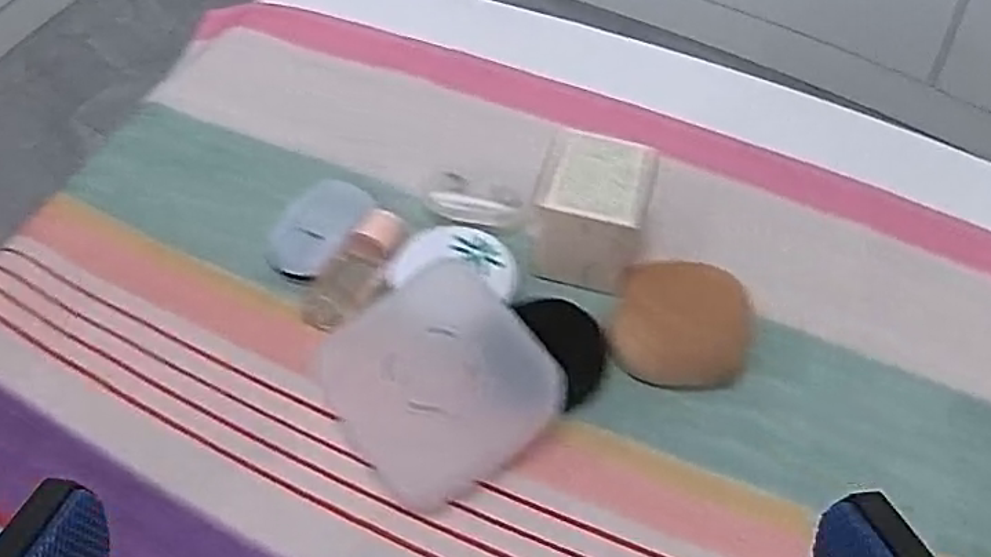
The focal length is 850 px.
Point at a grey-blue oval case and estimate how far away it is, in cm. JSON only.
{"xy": [313, 225], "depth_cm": 40.3}
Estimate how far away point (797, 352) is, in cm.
36.3
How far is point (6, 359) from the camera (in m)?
0.37
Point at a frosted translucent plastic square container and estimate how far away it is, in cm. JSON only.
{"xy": [437, 378], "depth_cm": 32.3}
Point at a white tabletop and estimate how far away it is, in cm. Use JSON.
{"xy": [933, 195], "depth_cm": 42.0}
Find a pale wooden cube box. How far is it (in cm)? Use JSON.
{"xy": [593, 206], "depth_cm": 35.4}
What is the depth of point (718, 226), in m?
0.41
